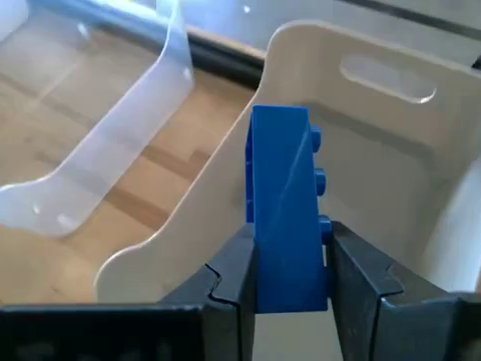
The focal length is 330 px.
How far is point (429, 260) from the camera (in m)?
0.187
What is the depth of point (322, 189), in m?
0.104
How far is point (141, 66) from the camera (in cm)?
30.1
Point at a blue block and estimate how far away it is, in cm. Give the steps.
Position in the image: (285, 184)
Edge pixels: (284, 106), (287, 310)
Size in pixels = √((287 - 284)² + (310 - 106)²) = 204 px
Real size ≈ 6.4 cm
Depth = focal length × real size / size in pixels = 330 × 6.4 / 204 = 10.4 cm
